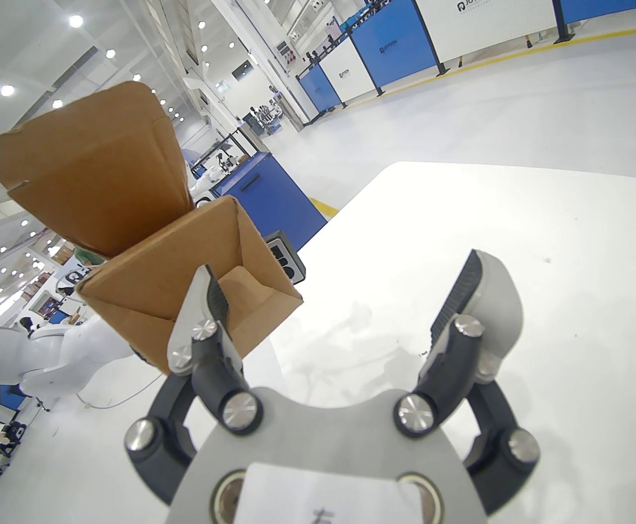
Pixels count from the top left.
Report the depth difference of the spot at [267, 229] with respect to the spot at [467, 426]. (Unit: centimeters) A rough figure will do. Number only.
128
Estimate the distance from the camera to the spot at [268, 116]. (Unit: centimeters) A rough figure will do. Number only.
588
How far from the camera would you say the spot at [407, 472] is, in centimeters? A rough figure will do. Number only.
5
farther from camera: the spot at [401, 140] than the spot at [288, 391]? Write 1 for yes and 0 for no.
1
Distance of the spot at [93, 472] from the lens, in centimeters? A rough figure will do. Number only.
188
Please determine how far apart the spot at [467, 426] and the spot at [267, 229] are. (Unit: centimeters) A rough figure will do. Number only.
143
